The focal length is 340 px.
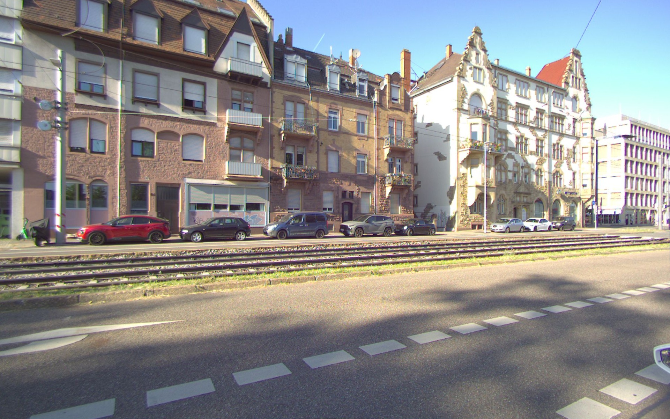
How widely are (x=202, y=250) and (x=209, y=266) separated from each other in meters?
3.99

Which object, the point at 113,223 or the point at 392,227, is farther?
the point at 392,227

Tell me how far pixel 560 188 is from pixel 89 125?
176 ft

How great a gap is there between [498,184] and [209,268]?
128 feet

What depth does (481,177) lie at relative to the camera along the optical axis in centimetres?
3737

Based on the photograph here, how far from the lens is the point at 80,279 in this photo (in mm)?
8248

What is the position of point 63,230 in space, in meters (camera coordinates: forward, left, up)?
(20.45, 16.32, -1.07)

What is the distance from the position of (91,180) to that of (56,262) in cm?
1308

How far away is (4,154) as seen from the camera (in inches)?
751

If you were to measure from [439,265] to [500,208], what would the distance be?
37053 millimetres

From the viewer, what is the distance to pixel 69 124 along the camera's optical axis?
20.8 metres

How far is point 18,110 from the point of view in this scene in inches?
764

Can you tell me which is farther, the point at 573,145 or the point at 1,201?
the point at 573,145

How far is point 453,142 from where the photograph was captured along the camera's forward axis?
121 ft

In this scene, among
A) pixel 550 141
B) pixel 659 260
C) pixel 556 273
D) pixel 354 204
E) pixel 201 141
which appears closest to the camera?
pixel 556 273

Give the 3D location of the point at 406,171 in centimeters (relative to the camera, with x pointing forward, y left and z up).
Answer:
(3219, -640, 360)

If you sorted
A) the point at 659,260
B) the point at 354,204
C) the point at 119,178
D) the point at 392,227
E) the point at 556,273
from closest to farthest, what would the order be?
the point at 556,273, the point at 659,260, the point at 119,178, the point at 392,227, the point at 354,204

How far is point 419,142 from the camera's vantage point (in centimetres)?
4144

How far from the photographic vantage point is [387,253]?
1300 centimetres

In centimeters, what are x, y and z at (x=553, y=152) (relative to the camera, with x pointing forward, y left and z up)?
(4716, -2960, 781)

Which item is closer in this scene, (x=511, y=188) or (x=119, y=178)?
(x=119, y=178)

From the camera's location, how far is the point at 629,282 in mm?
7624

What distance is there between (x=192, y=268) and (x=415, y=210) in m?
35.2
